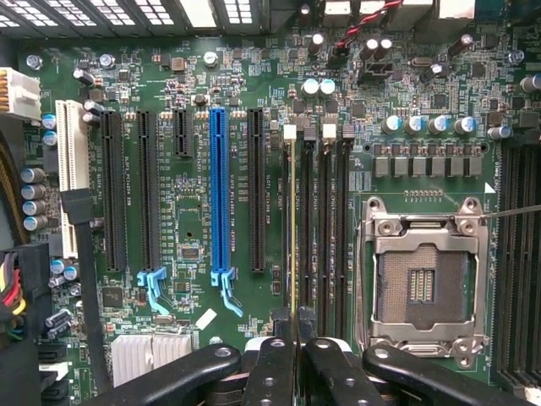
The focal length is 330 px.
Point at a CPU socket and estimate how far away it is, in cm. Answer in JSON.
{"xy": [421, 262], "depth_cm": 19.1}
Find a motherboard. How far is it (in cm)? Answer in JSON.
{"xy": [265, 173], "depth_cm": 19.1}
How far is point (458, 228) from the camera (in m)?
0.188
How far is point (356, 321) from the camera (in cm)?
19.6
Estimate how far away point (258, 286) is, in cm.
19.7
